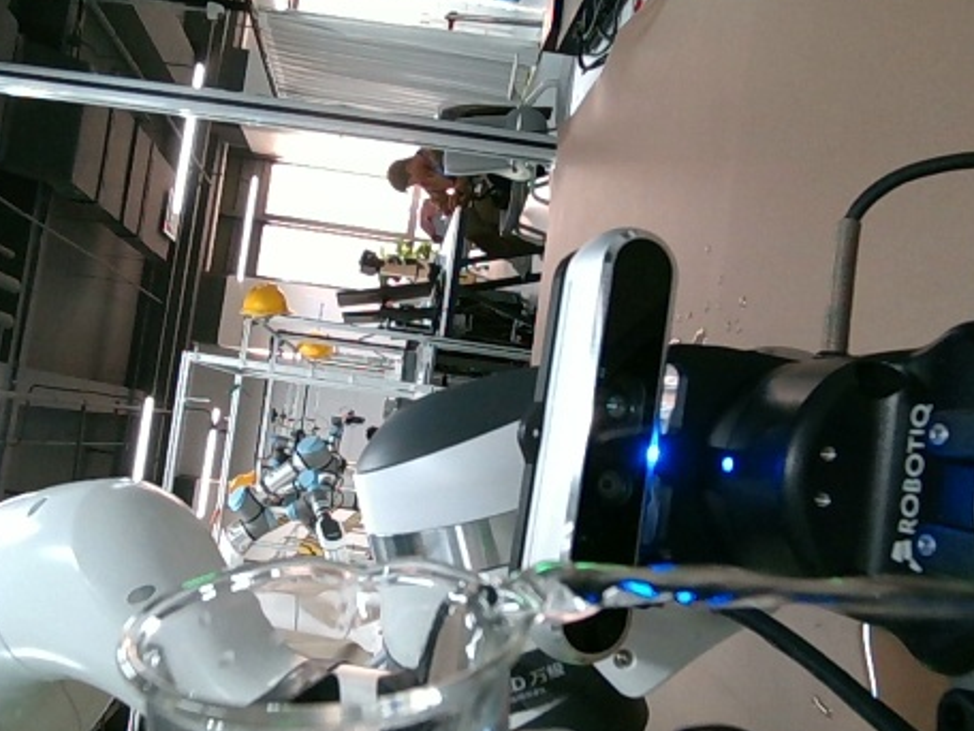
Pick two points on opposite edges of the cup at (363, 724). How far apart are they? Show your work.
True span: about 4.7 cm
Opposite edges: (148, 724), (507, 724)
Span in the image = 507 - 148 = 359 px
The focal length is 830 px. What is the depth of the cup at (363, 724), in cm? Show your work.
Distance = focal length * true span / span in the image = 830 * 4.7 / 359 = 10.9 cm
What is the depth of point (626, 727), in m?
0.312
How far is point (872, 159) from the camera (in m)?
0.450
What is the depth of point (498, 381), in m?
0.313
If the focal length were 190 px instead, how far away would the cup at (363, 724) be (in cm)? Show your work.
Distance = focal length * true span / span in the image = 190 * 4.7 / 359 = 2.5 cm
